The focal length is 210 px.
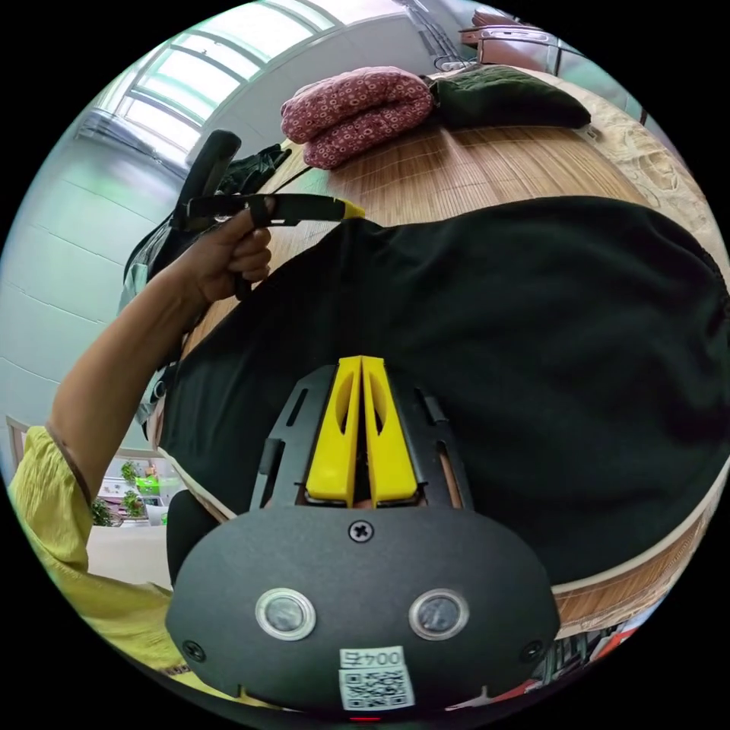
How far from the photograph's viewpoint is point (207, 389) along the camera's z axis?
0.271 metres

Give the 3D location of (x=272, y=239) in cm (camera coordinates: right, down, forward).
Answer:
(-15.0, -21.2, 29.4)

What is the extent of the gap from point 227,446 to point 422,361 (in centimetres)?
23.6

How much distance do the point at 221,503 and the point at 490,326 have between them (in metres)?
0.323

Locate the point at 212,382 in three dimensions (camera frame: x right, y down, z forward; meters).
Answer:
(-0.223, 0.021, 0.267)

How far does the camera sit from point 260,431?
18.7cm

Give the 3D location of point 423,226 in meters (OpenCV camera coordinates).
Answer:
(0.048, -0.113, 0.145)

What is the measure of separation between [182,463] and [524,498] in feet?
1.458

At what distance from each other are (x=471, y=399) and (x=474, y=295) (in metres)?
0.064

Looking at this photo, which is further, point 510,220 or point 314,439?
point 510,220

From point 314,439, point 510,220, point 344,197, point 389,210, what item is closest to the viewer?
point 314,439

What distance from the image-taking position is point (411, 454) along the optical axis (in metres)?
0.069

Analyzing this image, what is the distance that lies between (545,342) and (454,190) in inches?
6.78

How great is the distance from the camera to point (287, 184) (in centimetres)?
34.8

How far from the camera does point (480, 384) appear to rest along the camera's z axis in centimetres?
10.5

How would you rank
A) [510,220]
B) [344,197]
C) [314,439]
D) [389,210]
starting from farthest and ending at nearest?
[344,197], [389,210], [510,220], [314,439]

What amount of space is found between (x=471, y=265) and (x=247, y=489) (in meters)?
0.278

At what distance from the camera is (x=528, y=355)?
0.095m

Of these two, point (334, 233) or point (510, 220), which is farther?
point (334, 233)

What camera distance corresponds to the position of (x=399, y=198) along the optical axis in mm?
184

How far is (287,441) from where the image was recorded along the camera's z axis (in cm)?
7.3

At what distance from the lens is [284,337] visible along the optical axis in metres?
0.196

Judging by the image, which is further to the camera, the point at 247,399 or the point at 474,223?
the point at 247,399
